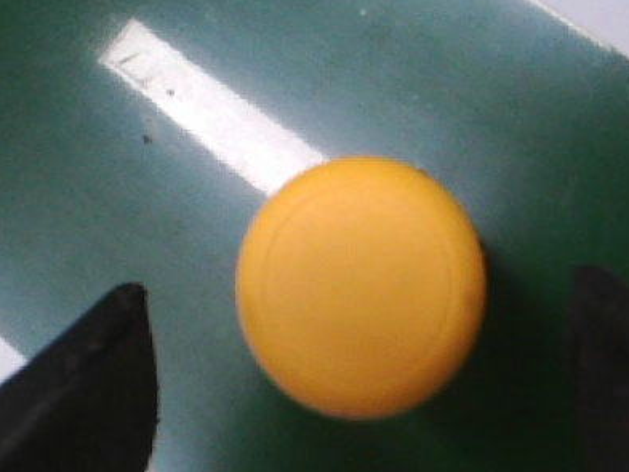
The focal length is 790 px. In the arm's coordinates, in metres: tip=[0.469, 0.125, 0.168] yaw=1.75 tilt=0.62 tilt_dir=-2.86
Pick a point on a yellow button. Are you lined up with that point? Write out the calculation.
Yellow button: pixel (362, 269)
Where the gripper would land if it went straight down: (375, 338)
Offset right in the picture ~ -0.001 m
Offset up in the picture ~ 0.010 m
Picture right, in the arm's axes = (cos(yaw), sin(yaw)) = (cos(1.75), sin(1.75)) = (-0.178, 0.984)
Picture up, in the arm's axes = (-sin(yaw), cos(yaw)) = (-0.984, -0.178)
Move = offset right * picture right + offset up * picture up = -0.001 * (-0.178, 0.984) + 0.010 * (-0.984, -0.178) = (-0.010, -0.003) m
Goal = tip + move = (0.469, 0.125) + (-0.010, -0.003) = (0.459, 0.122) m
Distance to move = sqrt((-0.010)**2 + (-0.003)**2) = 0.010 m
Lined up (within 0.02 m)? 0.010 < 0.02, so yes
